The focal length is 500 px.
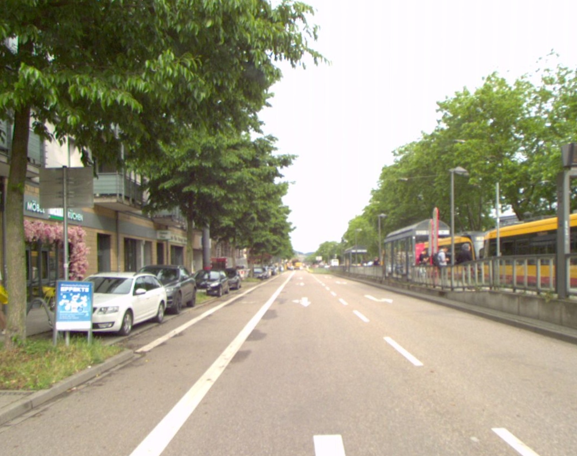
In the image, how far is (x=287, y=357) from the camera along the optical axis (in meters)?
9.08

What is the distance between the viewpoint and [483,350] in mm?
8971

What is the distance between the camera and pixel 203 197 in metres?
22.5

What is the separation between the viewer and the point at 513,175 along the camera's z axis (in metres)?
39.9

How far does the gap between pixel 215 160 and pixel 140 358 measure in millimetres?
12289

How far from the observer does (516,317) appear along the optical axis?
11.9m

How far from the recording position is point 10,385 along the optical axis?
674 cm

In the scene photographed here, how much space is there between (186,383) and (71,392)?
1.56 metres

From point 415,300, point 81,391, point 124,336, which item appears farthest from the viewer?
point 415,300

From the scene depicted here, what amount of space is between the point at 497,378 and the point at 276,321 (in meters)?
8.74

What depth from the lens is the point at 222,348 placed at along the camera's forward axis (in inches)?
405

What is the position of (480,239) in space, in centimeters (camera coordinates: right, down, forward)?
(1285, 84, 3311)

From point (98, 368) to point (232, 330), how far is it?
17.8 feet

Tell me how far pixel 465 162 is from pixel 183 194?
26.1 m

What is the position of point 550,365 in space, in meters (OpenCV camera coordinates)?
(4.09, 2.14, 7.49)

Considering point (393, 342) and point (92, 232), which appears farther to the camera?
point (92, 232)

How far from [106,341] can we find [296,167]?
14392mm

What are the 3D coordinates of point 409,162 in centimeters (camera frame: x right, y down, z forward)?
(1455, -761, 6036)

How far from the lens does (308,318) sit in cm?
1522

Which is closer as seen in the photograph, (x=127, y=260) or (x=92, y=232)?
(x=92, y=232)

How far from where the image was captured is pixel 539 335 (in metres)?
9.77

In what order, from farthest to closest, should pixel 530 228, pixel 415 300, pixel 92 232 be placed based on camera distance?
pixel 530 228, pixel 92 232, pixel 415 300

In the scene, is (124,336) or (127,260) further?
(127,260)
